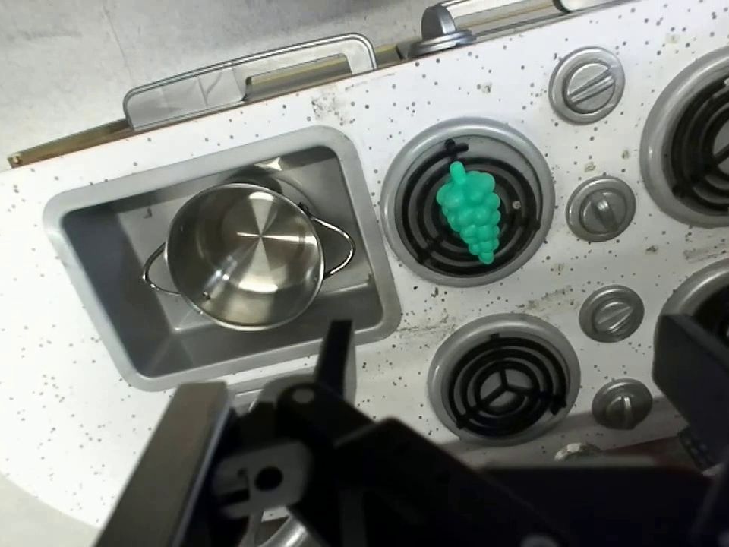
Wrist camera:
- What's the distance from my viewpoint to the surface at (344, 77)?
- about 0.410 m
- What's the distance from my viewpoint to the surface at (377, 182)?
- about 0.434 m
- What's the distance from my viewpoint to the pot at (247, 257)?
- about 0.499 m
